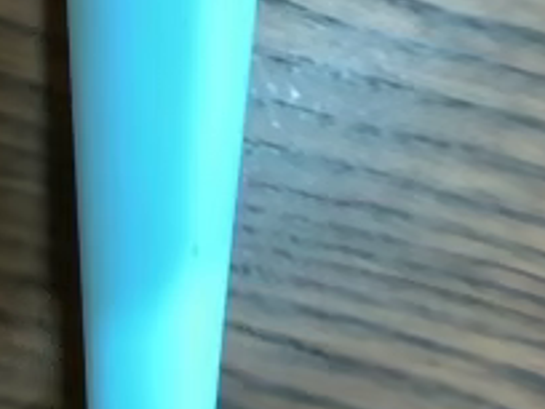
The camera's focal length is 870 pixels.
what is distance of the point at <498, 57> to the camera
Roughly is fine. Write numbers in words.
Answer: eleven centimetres
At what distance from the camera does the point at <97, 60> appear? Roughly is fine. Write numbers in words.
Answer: nine centimetres
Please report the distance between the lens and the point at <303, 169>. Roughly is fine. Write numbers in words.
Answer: ten centimetres
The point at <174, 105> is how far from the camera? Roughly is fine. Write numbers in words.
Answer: nine centimetres
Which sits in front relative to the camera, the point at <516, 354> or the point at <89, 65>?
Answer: the point at <89, 65>
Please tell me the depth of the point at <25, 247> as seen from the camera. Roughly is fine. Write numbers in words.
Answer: ten centimetres
